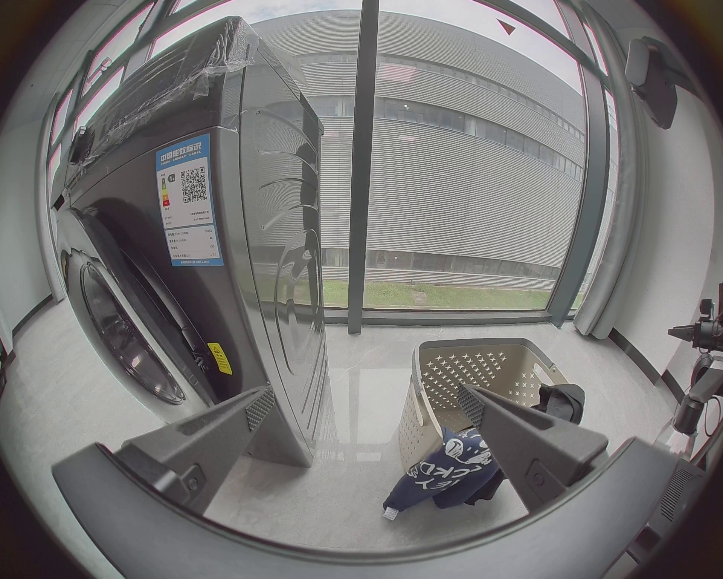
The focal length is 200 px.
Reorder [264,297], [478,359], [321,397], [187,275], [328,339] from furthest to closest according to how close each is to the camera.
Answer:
[328,339] → [321,397] → [478,359] → [264,297] → [187,275]

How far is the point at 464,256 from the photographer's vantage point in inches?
38.84

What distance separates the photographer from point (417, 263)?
1004 mm

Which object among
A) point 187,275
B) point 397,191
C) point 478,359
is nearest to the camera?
point 187,275

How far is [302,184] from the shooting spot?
0.317 m

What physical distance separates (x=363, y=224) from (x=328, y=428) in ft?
2.447

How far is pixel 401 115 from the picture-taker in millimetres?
679

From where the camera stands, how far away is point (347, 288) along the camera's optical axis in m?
1.035

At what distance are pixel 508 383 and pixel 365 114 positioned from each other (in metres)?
1.025

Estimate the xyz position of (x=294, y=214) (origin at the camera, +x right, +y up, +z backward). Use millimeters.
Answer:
(-106, 120, -293)

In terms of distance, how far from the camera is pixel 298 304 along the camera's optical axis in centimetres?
34.1

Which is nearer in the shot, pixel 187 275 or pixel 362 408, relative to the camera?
pixel 187 275

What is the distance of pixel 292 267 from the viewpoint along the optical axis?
0.306 meters

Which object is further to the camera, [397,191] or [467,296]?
[467,296]

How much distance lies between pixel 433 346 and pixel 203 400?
456 mm

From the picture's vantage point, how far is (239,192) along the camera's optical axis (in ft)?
0.475

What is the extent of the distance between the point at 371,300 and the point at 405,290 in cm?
20.2

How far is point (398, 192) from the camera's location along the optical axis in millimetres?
842

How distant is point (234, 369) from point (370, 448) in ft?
1.694

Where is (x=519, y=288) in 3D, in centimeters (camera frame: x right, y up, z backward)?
(105.2, 0.3, -108.5)

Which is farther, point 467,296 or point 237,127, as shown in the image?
point 467,296

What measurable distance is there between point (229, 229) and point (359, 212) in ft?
2.115

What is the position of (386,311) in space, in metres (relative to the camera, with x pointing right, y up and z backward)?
(0.144, -0.130, -1.107)
